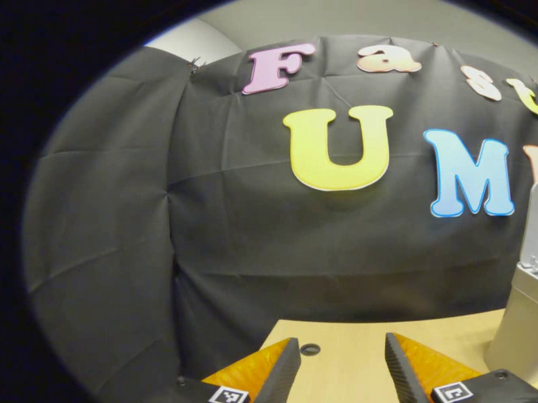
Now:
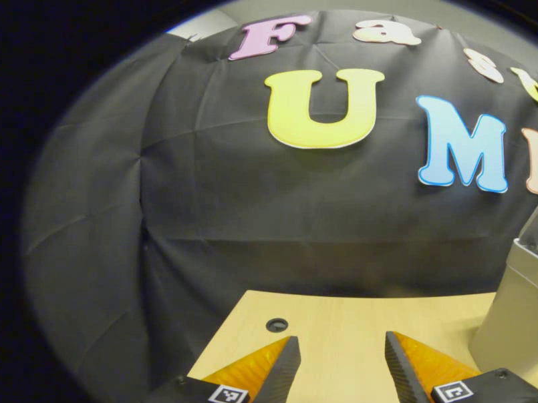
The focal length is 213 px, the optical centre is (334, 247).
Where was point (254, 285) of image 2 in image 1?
[286, 315]
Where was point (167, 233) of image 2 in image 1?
[199, 267]
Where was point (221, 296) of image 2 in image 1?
[254, 326]
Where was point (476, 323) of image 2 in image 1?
[489, 337]
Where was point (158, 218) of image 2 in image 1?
[189, 252]
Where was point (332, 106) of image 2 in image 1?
[348, 147]
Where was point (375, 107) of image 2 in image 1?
[388, 146]
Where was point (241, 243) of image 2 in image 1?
[273, 277]
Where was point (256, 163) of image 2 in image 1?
[284, 204]
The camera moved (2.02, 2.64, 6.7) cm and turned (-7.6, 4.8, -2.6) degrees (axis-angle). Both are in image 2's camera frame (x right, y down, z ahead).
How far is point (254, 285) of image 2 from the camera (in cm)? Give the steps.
Match in image 1: (286, 315)
Lens distortion: too large to triangulate
Depth by eye ≈ 66.3 cm
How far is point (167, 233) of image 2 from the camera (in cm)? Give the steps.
Match in image 1: (199, 267)
Lens distortion: too large to triangulate
Depth by eye ≈ 59.5 cm
